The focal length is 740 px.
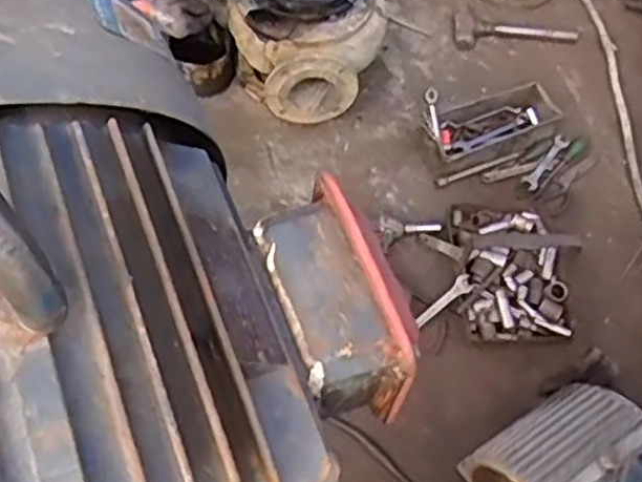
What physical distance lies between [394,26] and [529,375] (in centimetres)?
97.8

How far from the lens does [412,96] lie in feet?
5.80

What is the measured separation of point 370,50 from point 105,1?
127.1 cm

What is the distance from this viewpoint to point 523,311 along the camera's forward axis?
4.860ft

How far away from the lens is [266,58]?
161.7cm

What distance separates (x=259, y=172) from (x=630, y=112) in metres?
0.88

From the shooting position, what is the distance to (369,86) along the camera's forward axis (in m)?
1.82

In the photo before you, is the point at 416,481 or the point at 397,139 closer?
the point at 416,481

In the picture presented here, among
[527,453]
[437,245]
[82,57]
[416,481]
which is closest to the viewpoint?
[82,57]

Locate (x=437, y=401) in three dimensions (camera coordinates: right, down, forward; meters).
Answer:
(0.213, 0.293, 1.370)

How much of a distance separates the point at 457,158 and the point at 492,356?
0.47 m

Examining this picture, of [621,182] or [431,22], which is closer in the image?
[621,182]

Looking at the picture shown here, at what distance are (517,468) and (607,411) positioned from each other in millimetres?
169

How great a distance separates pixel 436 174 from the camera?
1650 millimetres

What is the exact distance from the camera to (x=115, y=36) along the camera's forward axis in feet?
1.35

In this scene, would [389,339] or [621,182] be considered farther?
[621,182]

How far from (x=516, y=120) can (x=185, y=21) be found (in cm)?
77.5

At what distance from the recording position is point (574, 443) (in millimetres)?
1150

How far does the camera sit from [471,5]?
192.8cm

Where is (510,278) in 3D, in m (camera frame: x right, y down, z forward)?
(0.380, 0.076, 1.518)

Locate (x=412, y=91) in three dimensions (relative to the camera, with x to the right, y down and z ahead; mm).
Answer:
(216, -352, 1769)

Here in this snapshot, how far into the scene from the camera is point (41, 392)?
0.28 meters

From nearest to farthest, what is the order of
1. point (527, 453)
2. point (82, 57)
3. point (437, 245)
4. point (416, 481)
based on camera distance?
point (82, 57) → point (527, 453) → point (416, 481) → point (437, 245)
